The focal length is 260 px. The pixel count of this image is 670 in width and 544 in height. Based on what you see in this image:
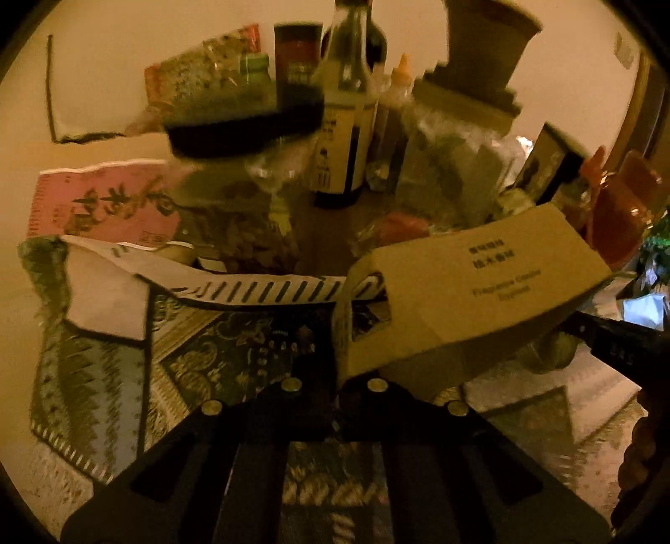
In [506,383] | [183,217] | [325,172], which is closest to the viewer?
[183,217]

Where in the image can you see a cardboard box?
(473, 293)

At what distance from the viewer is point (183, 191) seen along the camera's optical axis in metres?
0.113

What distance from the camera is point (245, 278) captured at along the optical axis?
0.495ft

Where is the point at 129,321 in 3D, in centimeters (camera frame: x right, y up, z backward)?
(-14.1, -3.6, -13.2)

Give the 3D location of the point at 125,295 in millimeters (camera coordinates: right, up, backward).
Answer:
(-141, -17, -131)

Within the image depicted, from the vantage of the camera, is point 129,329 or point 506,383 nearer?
point 129,329

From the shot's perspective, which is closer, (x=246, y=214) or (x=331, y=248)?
(x=246, y=214)

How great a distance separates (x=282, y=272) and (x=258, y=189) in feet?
0.236

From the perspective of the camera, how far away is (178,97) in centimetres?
28.5

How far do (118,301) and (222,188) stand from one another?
0.365ft

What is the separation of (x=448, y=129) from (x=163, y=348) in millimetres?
257

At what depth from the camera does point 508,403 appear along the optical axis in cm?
15.1

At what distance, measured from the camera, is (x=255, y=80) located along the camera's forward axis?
0.744 feet

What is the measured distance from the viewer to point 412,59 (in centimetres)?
28.4

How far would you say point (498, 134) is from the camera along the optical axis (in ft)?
0.466

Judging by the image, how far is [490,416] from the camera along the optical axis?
0.145 meters

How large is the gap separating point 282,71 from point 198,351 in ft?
0.969
